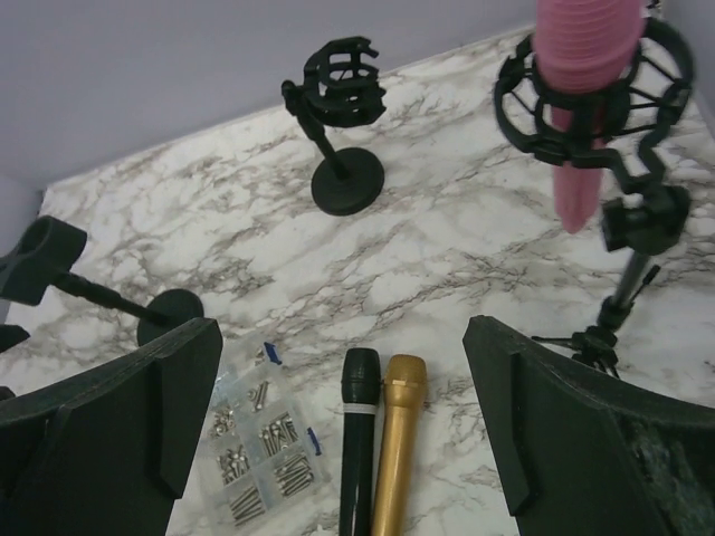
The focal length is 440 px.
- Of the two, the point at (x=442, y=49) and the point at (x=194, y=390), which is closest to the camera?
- The point at (x=194, y=390)
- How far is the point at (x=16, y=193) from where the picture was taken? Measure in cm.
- About 89.1 cm
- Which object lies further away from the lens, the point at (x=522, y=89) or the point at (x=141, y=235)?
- The point at (x=141, y=235)
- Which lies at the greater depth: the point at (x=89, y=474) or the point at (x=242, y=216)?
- The point at (x=242, y=216)
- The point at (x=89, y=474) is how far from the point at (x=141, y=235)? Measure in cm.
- About 75.2 cm
